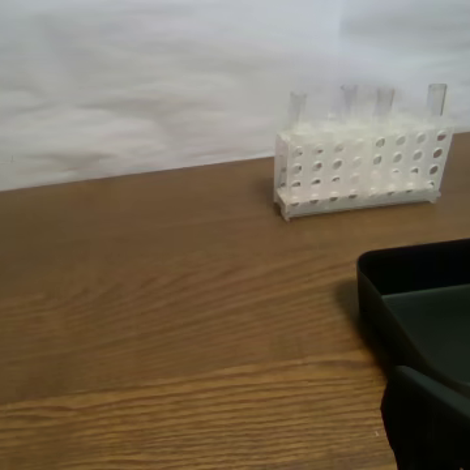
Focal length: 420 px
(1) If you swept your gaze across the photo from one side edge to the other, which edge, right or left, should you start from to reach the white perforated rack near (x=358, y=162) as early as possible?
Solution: right
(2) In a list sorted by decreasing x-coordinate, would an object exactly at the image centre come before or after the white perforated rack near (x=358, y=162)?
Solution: after
